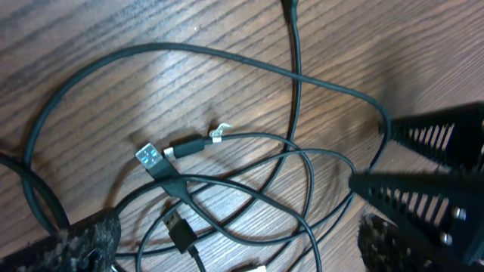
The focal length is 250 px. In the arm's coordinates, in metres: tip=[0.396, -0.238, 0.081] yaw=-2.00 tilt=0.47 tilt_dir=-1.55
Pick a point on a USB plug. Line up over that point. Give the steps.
USB plug: pixel (152, 158)
Where the gripper would land: (189, 154)
Offset right in the picture ≈ -0.025 m
Offset up in the picture ≈ 0.005 m
Picture right, in the arm's axes = (cos(yaw), sin(yaw)) = (cos(-2.00), sin(-2.00)) = (-0.416, -0.909)
Picture up, in the arm's axes = (-sin(yaw), cos(yaw)) = (0.909, -0.416)
Move = offset right · picture right + offset up · picture up = -0.025 · (-0.416, -0.909) + 0.005 · (0.909, -0.416) = (0.015, 0.021) m
Target = tip + move = (0.396, -0.238) + (0.015, 0.021) = (0.411, -0.217) m
Length of the move = √(0.015² + 0.021²) = 0.026 m
Lined up to begin with (within 0.02 m)? 0.026 ≥ 0.02, so no
